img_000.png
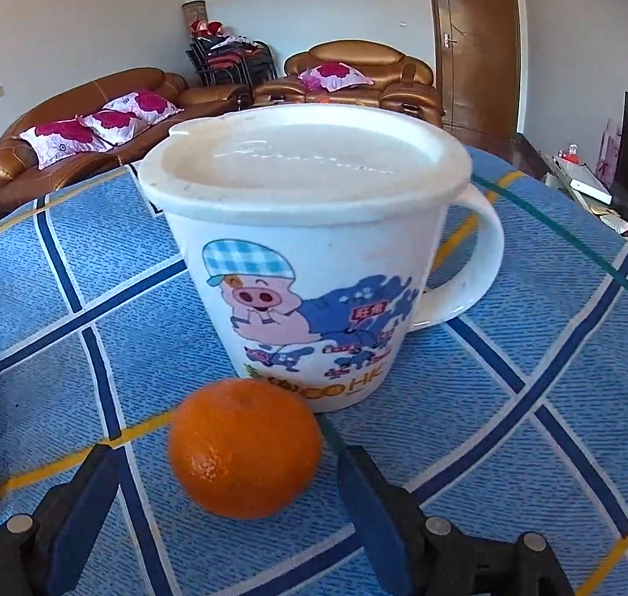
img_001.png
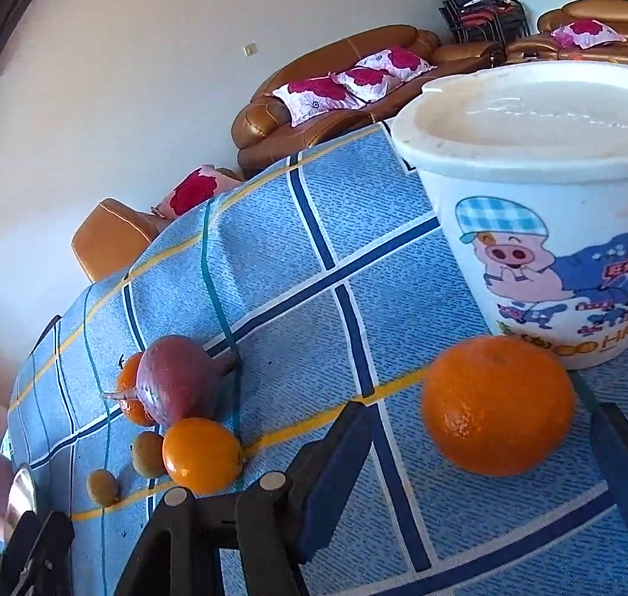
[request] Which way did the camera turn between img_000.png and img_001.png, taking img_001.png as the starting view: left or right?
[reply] Right.
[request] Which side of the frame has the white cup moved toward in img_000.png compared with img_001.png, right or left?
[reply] Left.
